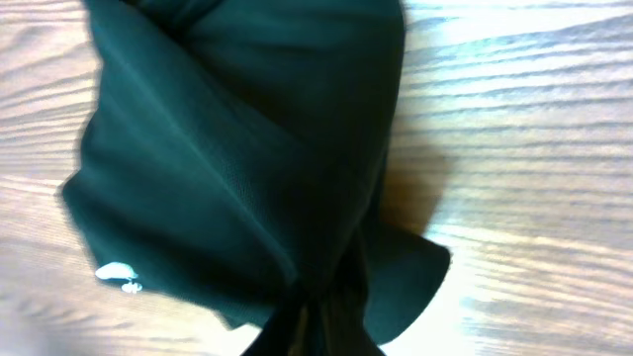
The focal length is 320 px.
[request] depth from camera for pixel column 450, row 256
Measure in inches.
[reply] Roughly 8 in.
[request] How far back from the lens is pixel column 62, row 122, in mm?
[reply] Pixel column 62, row 122 sits about 243 mm away.
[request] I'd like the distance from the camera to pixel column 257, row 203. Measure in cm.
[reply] Roughly 18 cm from the viewpoint.
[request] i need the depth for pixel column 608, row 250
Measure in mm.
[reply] 183 mm or so.
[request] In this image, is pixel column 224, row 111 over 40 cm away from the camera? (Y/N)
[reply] N
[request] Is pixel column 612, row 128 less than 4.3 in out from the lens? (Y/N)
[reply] N
